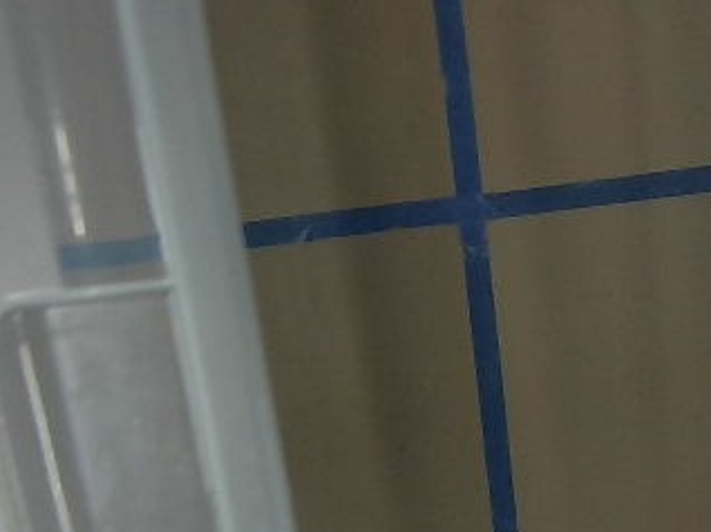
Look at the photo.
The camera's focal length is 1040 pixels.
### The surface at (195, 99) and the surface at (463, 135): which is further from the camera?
surface at (463, 135)

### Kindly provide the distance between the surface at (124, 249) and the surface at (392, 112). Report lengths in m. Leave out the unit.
0.110

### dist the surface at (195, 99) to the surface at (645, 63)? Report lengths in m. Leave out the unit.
0.230

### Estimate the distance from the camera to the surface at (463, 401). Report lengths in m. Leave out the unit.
0.401

